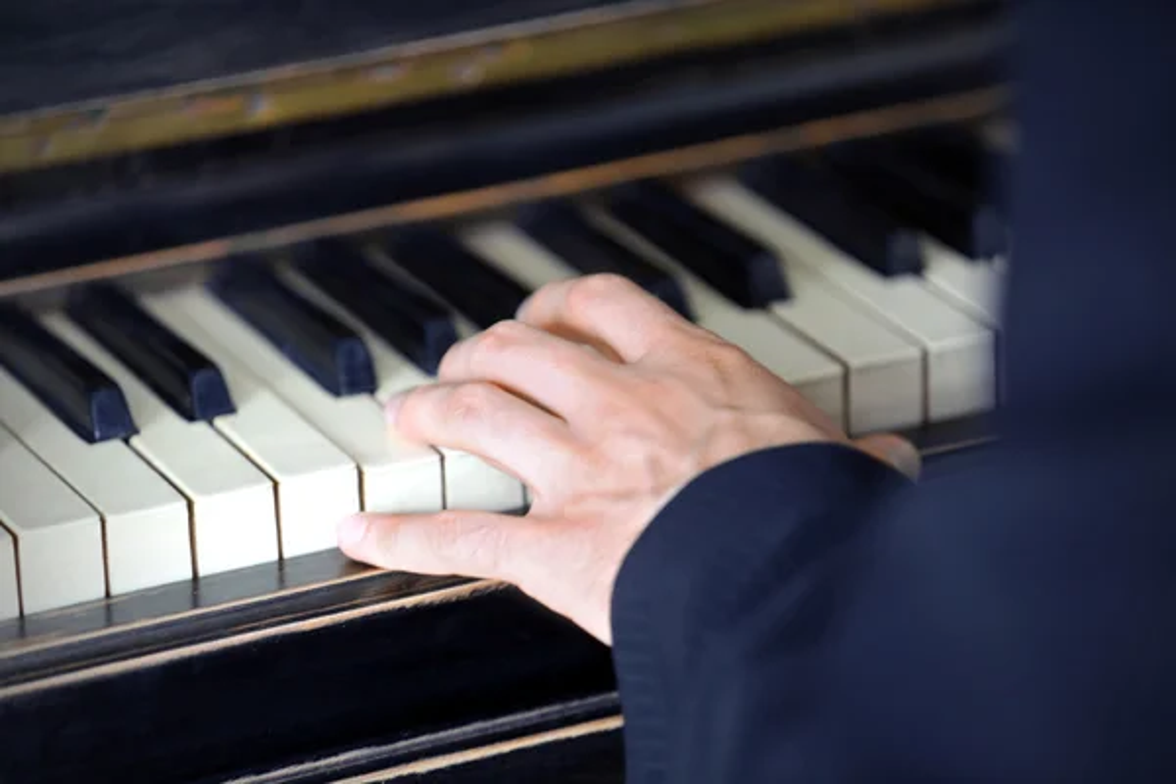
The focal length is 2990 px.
Please report the distance between the lens and the black piano key at (835, 212). Give it in cm.

90.2

